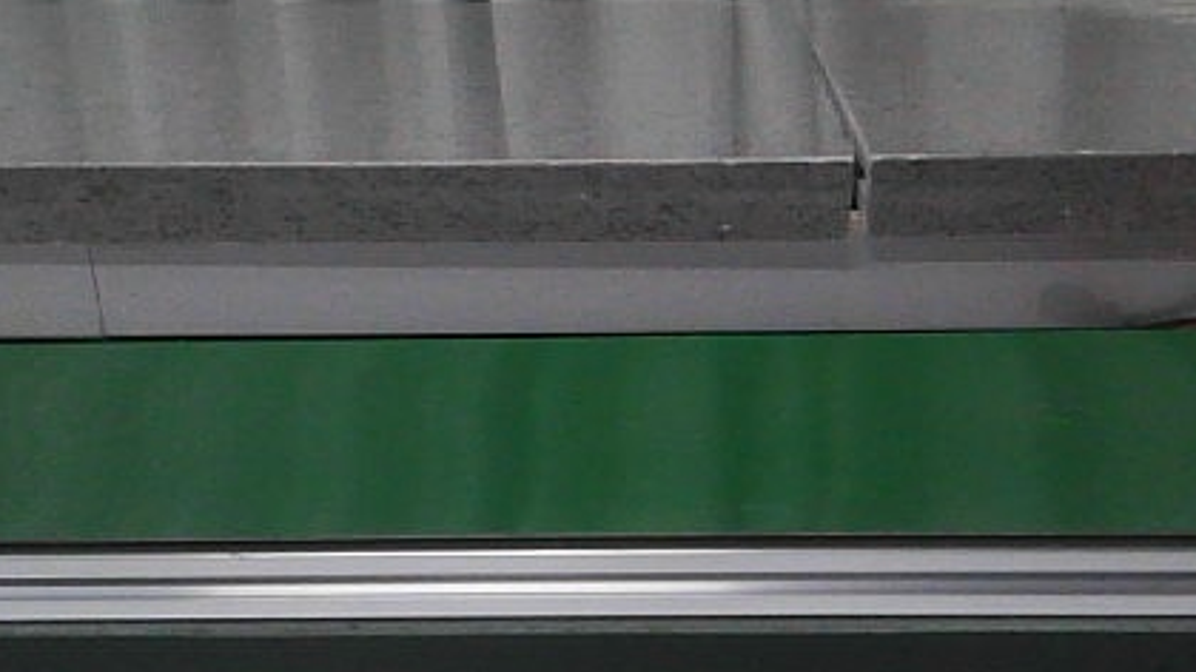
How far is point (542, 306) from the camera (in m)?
0.69
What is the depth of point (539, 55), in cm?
125.4
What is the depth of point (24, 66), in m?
1.32
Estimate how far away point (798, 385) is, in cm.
45.0
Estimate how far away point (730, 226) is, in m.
0.66
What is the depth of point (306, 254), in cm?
68.1
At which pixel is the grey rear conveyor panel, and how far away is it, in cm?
(303, 289), 68.9 cm
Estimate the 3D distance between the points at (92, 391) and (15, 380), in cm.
3.4
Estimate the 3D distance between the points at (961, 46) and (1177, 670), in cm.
97.9
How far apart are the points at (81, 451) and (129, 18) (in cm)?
99.3
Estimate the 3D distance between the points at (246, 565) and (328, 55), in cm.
101.3
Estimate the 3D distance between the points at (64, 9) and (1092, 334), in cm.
117.9
